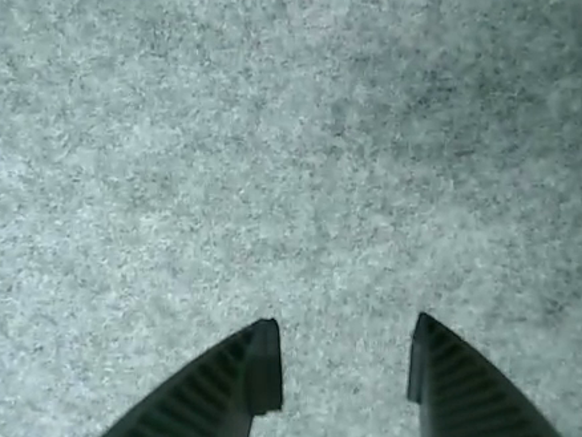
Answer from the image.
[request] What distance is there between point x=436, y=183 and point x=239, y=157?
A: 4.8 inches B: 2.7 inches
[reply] B
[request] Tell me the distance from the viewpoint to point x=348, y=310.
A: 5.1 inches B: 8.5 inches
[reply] B
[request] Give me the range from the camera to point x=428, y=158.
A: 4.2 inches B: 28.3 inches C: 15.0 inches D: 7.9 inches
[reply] D
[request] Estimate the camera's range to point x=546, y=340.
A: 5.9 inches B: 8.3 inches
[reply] B
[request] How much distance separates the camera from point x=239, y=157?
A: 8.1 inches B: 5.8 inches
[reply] A
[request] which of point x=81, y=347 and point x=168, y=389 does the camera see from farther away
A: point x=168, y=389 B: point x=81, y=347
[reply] B
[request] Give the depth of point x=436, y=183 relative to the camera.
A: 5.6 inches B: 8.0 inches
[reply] B
